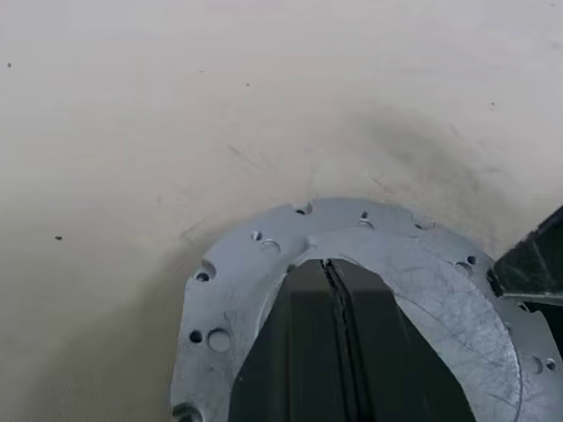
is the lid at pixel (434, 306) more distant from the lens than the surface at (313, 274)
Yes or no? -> Yes.
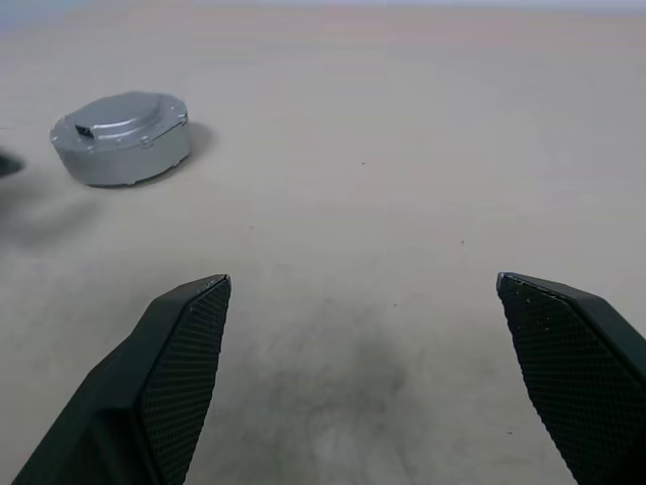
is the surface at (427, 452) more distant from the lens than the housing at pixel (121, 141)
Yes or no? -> No.
